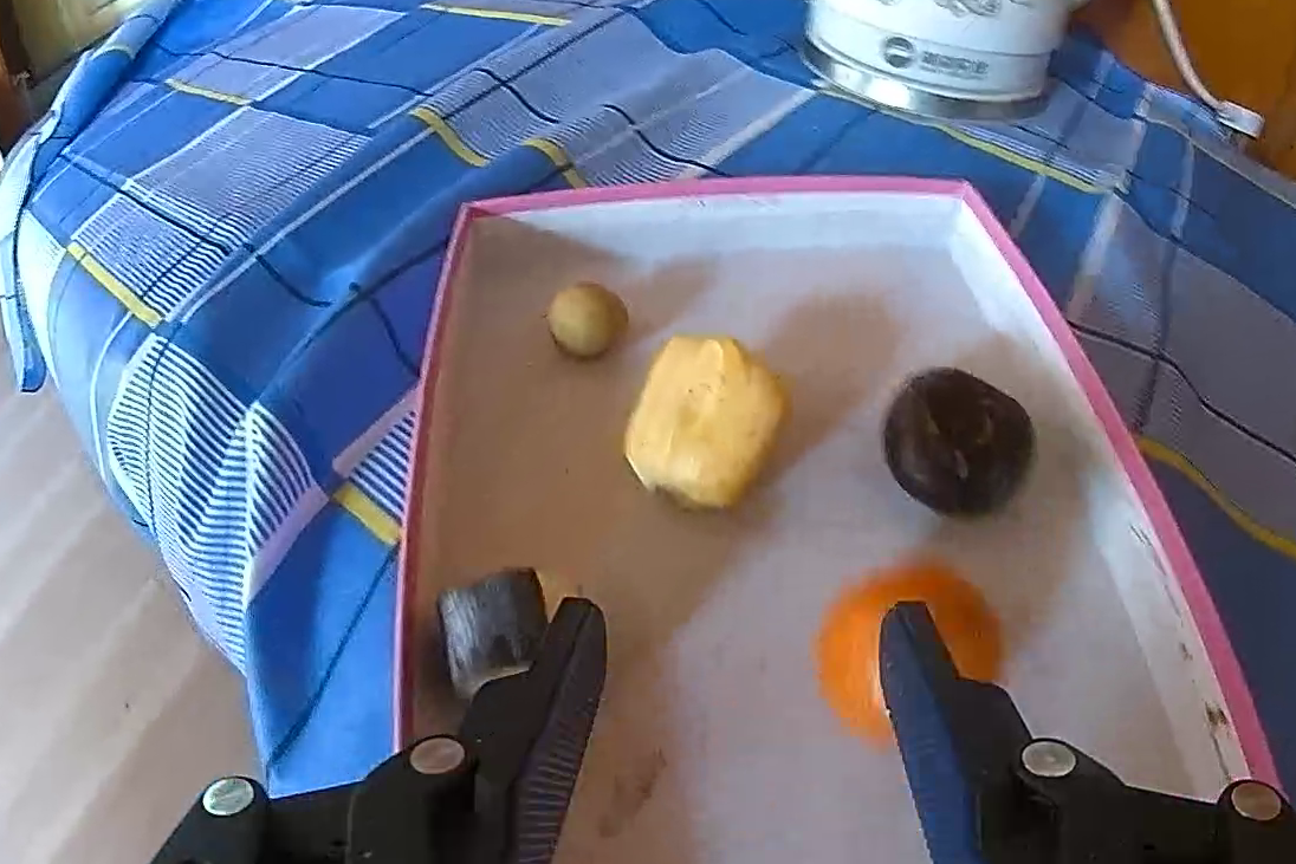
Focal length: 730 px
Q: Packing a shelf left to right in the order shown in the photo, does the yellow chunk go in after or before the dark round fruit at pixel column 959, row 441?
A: before
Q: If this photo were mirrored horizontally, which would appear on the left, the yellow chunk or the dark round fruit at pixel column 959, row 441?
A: the dark round fruit
